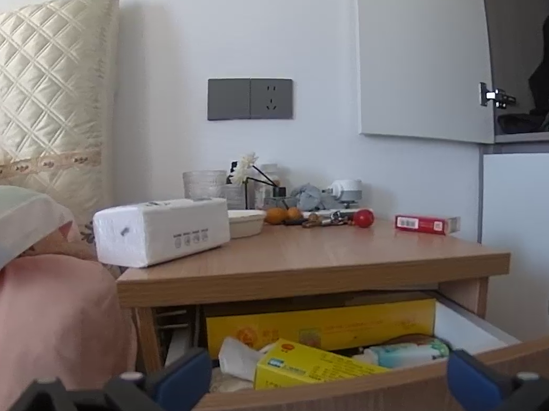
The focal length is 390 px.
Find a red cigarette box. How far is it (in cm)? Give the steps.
Location: (407, 222)
Edges: (394, 223), (459, 226)
Size in the image = √((459 - 394)² + (226 - 223)²) = 65 px
Real size ≈ 9.8 cm
Distance = focal length · real size / size in the image = 390 · 9.8 / 65 = 58.8 cm
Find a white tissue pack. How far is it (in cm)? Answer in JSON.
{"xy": [155, 232], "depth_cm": 34.6}
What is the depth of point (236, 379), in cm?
33.9
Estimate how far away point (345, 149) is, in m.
0.81
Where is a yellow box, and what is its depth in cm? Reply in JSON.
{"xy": [354, 320], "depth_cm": 43.5}
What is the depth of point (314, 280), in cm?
34.9
